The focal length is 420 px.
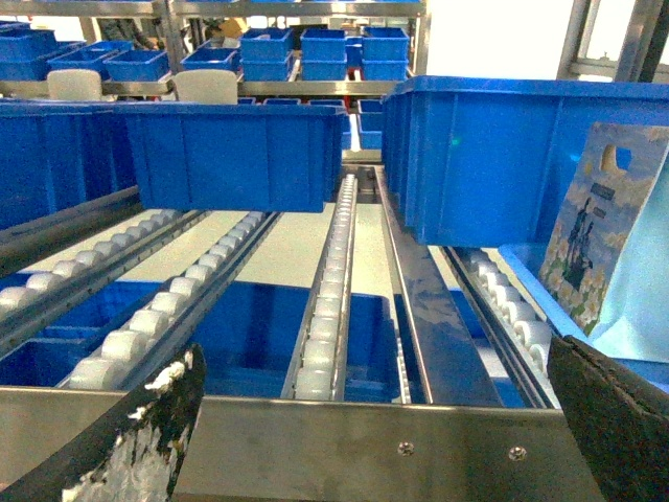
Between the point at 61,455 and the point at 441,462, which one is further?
the point at 441,462

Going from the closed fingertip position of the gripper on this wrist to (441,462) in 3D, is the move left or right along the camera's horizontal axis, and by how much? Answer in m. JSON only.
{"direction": "right", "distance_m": 0.041}

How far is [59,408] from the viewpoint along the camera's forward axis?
0.223 meters

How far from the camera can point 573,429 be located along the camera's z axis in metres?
0.094

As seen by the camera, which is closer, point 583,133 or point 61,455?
point 61,455

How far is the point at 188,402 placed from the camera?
90mm

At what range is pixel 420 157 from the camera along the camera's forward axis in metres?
0.433

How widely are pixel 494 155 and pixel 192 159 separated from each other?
1.544 ft

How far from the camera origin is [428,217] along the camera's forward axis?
1.462 ft

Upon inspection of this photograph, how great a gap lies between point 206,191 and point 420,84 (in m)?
0.423

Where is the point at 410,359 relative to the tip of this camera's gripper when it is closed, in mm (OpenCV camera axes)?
(37, 46, 191)

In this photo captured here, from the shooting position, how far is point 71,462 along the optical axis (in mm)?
64

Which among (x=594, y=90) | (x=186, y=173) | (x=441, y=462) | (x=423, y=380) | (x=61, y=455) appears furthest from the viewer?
(x=186, y=173)

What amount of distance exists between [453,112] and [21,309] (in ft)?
1.448

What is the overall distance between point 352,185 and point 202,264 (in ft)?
1.674

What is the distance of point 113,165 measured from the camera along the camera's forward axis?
2.356 ft

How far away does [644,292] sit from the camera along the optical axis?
277mm

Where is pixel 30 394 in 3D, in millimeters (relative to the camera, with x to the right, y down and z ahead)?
(-170, 73, 227)

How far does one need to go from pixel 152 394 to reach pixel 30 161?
0.634 metres

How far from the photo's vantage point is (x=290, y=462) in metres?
0.216

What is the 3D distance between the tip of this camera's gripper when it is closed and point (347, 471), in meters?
0.143

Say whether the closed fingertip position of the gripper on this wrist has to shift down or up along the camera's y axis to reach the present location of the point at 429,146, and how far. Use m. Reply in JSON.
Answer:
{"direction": "up", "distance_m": 0.136}

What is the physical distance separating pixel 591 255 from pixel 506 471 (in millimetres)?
172

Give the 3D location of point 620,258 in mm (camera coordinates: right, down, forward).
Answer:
(176, -1, 267)

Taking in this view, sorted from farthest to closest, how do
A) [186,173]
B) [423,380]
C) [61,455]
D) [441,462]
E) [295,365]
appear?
[186,173], [295,365], [423,380], [441,462], [61,455]

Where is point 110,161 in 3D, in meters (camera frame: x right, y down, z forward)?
(-0.397, -0.168, 0.710)

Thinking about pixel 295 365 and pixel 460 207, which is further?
pixel 460 207
